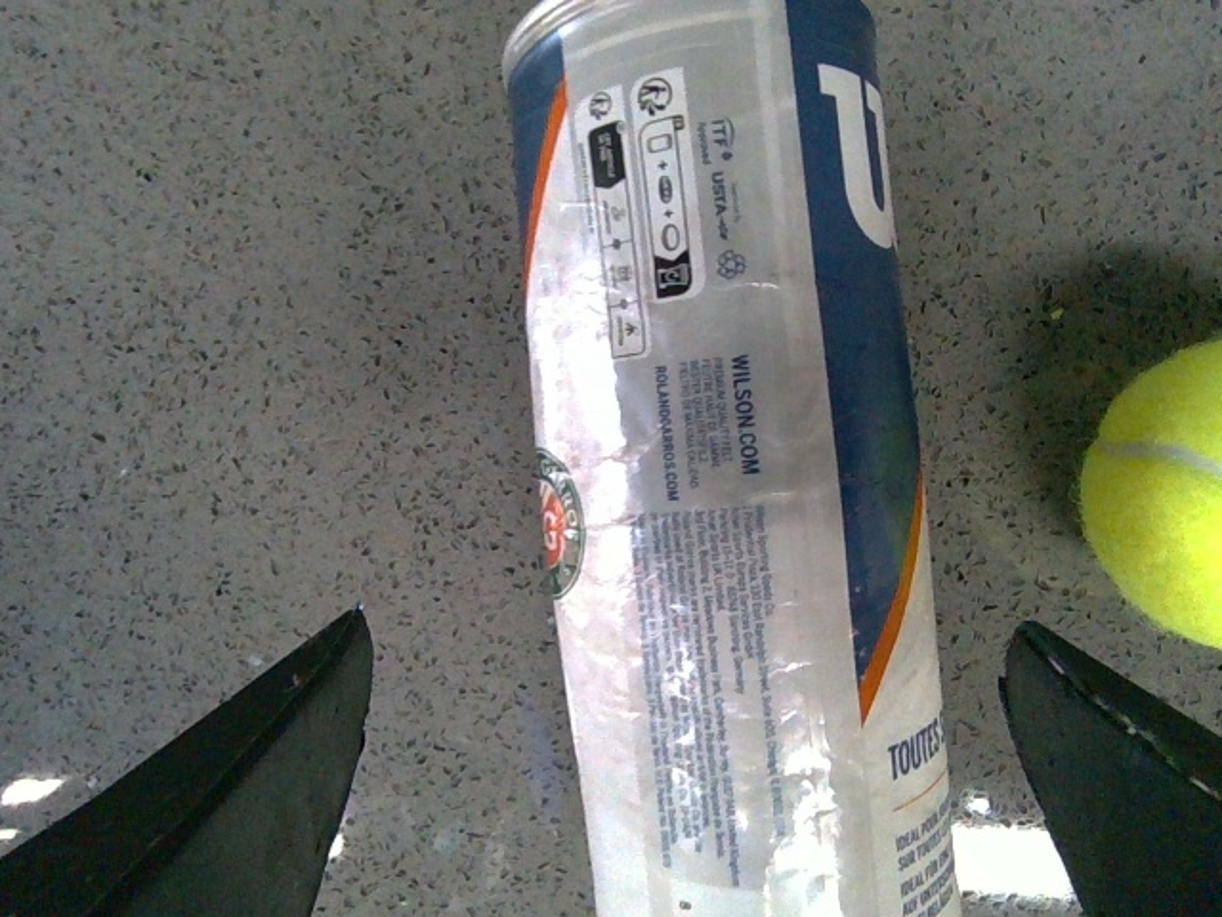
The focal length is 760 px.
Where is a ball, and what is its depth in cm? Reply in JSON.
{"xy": [1152, 469], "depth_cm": 15.0}
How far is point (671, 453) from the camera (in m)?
0.13
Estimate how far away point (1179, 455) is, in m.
0.14
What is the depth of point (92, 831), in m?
0.06
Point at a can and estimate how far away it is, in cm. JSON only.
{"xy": [732, 491], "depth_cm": 12.8}
